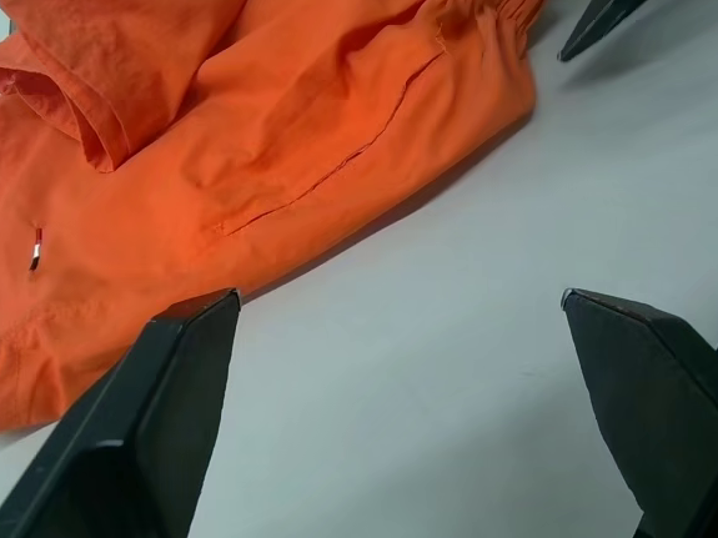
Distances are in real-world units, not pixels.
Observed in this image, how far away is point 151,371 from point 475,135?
0.560 ft

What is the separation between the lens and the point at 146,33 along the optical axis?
26.1cm

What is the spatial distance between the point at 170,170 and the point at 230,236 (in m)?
0.063

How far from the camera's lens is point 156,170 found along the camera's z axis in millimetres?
252

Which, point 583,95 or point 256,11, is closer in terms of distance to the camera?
point 583,95

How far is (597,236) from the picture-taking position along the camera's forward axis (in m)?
0.179

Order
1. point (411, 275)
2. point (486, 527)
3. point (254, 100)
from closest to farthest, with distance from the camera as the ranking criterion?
point (486, 527), point (411, 275), point (254, 100)

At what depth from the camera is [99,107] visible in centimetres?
25.4

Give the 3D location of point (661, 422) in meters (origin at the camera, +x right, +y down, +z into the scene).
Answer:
(0.043, 0.022, 0.070)

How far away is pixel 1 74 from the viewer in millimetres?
282

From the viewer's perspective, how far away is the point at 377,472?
0.524 ft

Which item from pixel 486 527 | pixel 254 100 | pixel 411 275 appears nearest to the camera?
pixel 486 527

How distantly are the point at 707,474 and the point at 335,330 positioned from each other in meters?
0.145

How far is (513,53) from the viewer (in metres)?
0.214

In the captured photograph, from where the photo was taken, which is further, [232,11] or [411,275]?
[232,11]

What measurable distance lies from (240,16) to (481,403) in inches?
10.00

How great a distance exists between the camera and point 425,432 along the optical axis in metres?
0.162

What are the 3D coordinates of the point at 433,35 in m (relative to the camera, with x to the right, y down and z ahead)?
(0.034, -0.105, 0.224)

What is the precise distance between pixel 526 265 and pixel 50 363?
0.203m

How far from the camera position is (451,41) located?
0.221 meters

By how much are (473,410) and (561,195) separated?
0.091 metres

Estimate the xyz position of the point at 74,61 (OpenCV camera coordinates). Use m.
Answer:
(-0.142, -0.103, 0.244)

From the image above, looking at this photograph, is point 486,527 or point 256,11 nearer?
point 486,527
